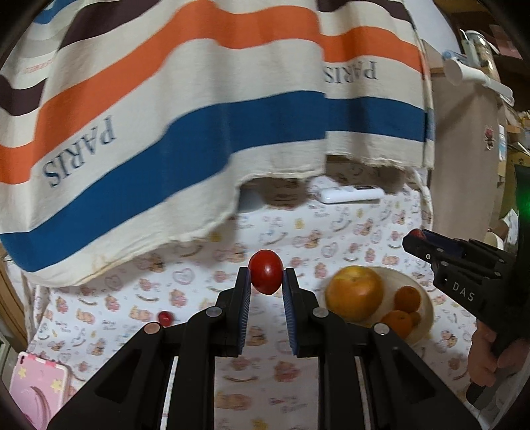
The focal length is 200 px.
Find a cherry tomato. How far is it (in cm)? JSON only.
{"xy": [266, 276], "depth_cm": 11.8}
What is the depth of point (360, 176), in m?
0.469
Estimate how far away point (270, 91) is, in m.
0.214
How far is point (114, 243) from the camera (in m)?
0.200
